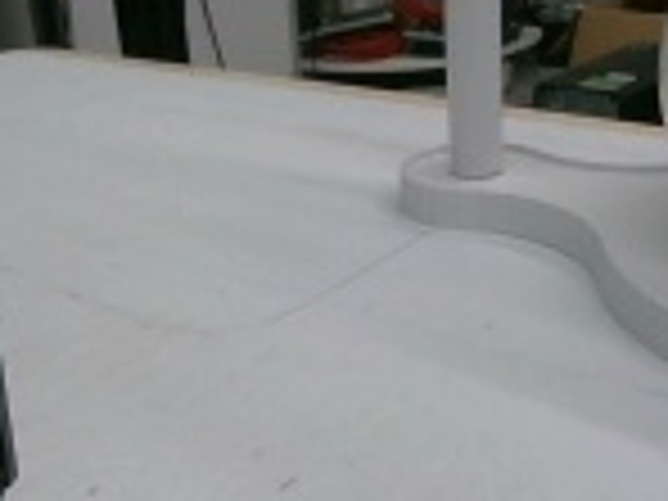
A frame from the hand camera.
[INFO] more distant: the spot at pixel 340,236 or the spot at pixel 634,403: spot at pixel 340,236
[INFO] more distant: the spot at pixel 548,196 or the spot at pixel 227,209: spot at pixel 227,209
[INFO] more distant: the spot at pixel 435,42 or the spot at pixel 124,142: spot at pixel 435,42
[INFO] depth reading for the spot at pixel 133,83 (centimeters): 61.6
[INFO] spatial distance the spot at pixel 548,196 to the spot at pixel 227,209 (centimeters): 12.5
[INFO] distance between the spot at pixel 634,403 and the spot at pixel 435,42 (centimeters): 242.1
